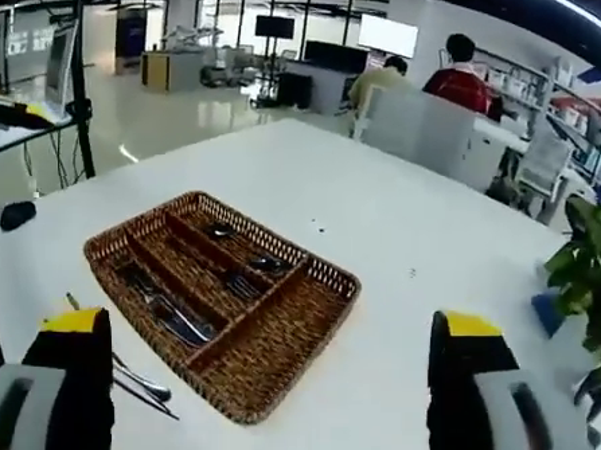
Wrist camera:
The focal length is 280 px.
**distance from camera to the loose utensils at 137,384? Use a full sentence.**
The loose utensils at 137,384 lies at roughly 25.5 centimetres from the camera.

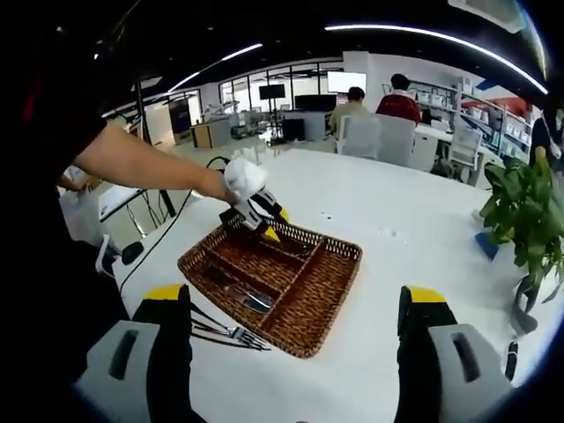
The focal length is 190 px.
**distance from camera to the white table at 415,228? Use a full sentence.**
The white table at 415,228 lies at roughly 49.9 centimetres from the camera.

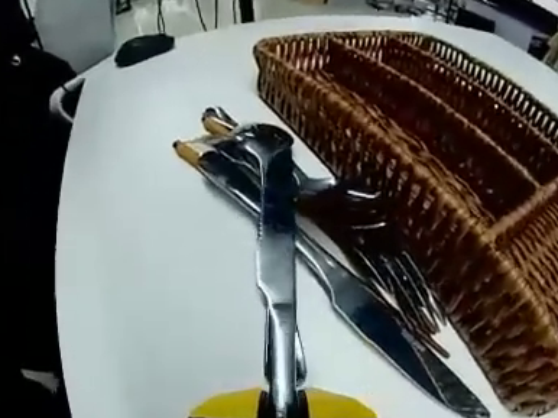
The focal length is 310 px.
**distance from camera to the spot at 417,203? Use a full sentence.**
The spot at 417,203 lies at roughly 14.2 centimetres from the camera.

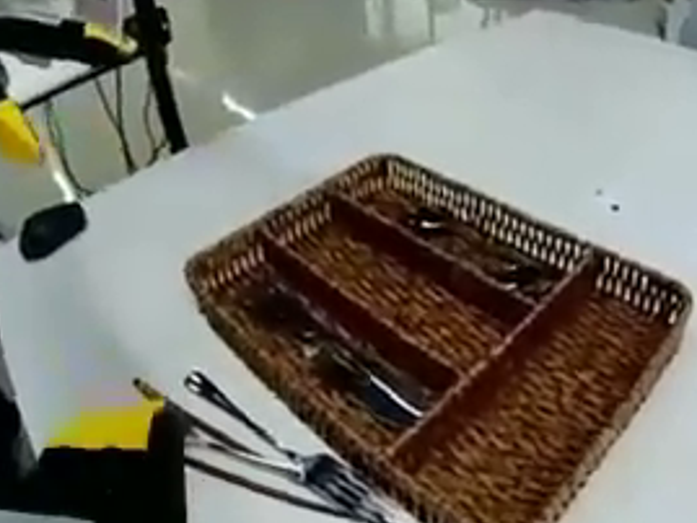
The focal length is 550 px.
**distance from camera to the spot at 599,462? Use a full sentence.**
The spot at 599,462 lies at roughly 32.3 centimetres from the camera.

